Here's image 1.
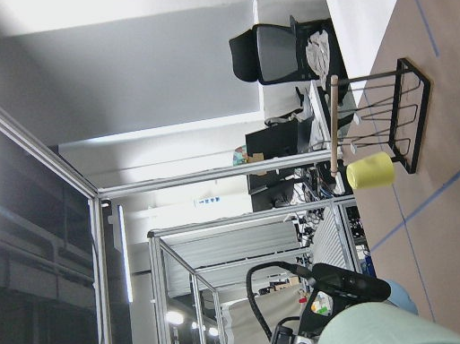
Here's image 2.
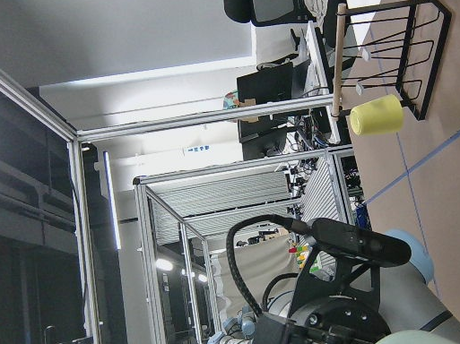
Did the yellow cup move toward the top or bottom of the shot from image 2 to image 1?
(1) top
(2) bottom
(2)
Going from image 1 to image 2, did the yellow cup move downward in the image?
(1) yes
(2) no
(2)
